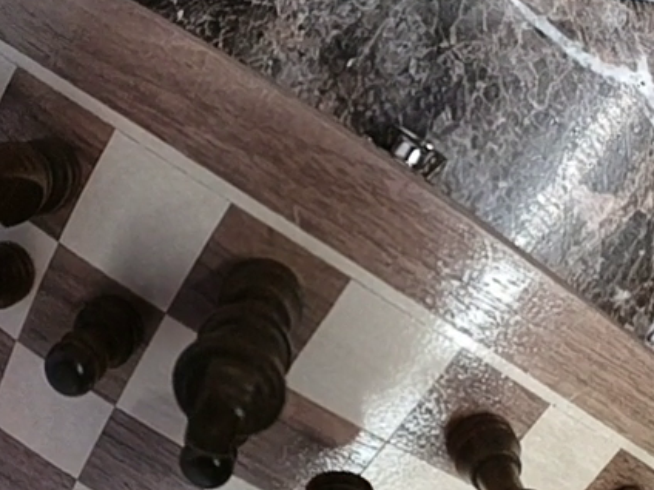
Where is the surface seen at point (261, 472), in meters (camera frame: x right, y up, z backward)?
(-0.016, -0.057, -0.124)

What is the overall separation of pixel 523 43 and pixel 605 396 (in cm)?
9.5

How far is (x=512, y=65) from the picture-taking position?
0.128 metres

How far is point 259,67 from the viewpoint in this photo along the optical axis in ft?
0.421

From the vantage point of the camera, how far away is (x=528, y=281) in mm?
115

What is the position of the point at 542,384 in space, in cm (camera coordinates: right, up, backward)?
(5.3, -3.4, -12.0)

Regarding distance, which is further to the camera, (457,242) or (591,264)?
(591,264)

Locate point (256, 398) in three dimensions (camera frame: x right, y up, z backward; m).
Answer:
(-0.009, -0.020, -0.066)

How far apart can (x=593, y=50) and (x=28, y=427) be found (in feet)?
0.607

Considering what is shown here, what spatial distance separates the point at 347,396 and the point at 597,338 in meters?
0.063

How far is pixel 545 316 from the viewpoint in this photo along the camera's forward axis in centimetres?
11.6

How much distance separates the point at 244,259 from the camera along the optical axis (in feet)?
0.370

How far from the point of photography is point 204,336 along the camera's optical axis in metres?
0.072

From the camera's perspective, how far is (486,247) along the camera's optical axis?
11.3 cm

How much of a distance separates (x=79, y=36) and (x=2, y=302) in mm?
63

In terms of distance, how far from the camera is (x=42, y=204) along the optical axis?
0.317ft

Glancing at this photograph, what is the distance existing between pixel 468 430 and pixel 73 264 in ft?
0.330

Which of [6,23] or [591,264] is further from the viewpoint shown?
[591,264]

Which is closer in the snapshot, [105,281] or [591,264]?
[105,281]

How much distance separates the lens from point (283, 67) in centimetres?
12.9

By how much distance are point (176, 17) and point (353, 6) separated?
46mm
